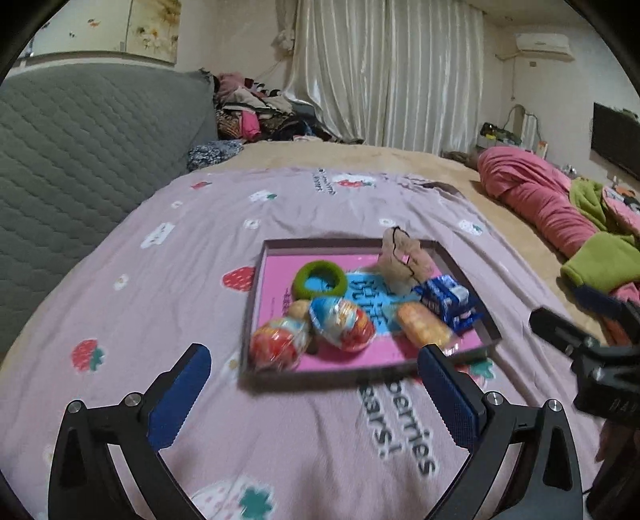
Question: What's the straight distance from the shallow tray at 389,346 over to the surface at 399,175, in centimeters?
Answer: Approximately 68.9 centimeters.

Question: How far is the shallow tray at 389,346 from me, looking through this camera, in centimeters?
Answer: Depth: 26.9 centimeters.

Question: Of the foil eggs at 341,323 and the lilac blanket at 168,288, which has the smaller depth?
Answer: It looks like the foil eggs is nearer.

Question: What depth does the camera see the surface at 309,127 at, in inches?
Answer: 71.4 inches from the camera.

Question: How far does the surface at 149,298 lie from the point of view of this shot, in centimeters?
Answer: The camera is 29.9 centimeters from the surface at 149,298.

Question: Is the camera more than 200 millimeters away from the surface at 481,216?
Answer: Yep

